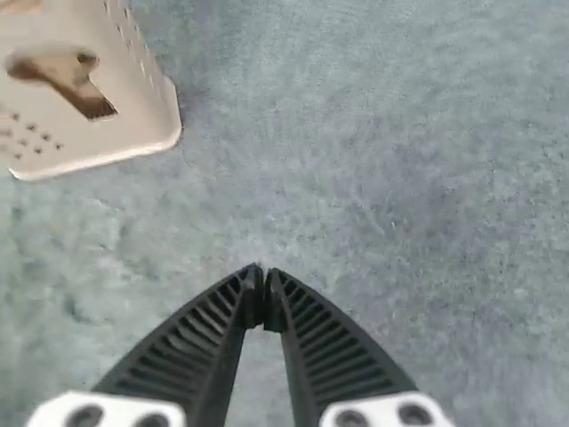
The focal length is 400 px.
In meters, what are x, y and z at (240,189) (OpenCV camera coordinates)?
(-0.042, -0.020, 0.321)

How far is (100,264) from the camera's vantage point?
306mm

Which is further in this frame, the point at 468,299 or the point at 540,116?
the point at 540,116

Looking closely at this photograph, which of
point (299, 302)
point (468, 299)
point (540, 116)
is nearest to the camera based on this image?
point (299, 302)

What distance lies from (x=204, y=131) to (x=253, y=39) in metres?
0.10

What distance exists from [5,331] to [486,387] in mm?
344

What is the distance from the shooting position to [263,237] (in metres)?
0.31

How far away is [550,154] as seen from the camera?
1.048 ft

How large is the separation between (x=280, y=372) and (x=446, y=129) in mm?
230

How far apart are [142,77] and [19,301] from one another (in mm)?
191

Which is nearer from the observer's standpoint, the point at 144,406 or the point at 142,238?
the point at 144,406

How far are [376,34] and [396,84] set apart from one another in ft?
0.18

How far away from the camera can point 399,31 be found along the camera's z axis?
359 mm

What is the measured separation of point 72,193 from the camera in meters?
0.33

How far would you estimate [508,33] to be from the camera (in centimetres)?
35.3

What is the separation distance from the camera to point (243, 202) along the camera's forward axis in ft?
1.04

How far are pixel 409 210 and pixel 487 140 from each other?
8.9cm

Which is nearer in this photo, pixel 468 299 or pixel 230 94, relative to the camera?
pixel 468 299

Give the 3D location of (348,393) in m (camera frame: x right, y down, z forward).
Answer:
(0.011, 0.037, 0.083)

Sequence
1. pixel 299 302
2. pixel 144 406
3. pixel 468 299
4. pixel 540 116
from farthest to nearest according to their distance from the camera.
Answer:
pixel 540 116 → pixel 468 299 → pixel 299 302 → pixel 144 406

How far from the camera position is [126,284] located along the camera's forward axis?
30.1cm

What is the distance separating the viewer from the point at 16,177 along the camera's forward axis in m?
0.32

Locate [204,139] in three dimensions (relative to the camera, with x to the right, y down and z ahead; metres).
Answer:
(-0.074, -0.063, 0.336)
